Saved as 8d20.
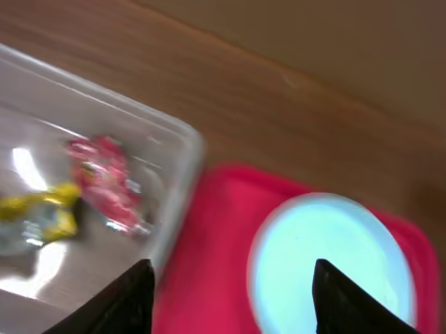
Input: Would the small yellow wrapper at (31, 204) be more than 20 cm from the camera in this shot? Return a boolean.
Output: True
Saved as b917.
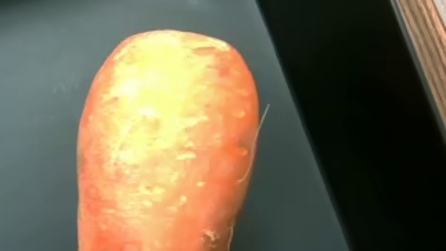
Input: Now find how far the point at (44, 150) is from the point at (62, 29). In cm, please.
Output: About 3.4 cm apart.
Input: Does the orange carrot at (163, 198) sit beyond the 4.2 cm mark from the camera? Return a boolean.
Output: True
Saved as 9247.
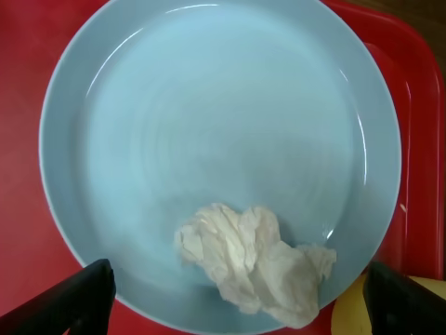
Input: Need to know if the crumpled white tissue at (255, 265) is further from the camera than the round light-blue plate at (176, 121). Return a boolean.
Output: False
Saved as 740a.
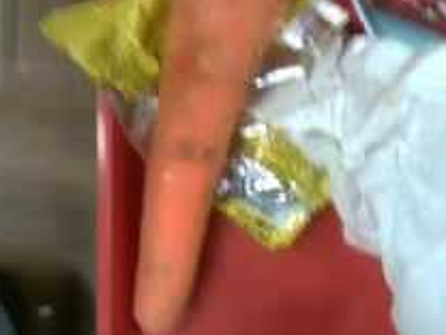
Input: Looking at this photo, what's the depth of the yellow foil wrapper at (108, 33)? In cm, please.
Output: Maybe 23.7 cm.
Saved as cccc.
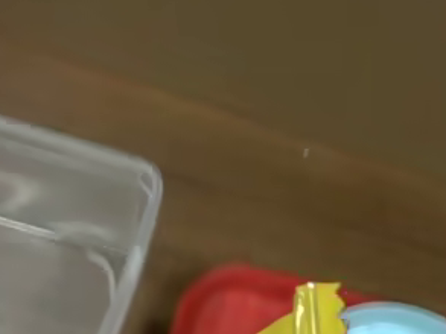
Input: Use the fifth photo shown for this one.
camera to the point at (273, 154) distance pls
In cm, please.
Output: 46.0 cm.
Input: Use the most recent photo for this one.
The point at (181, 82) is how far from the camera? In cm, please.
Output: I'd estimate 47.4 cm.
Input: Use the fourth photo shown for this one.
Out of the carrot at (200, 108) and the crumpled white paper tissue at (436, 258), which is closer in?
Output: That would be the crumpled white paper tissue.
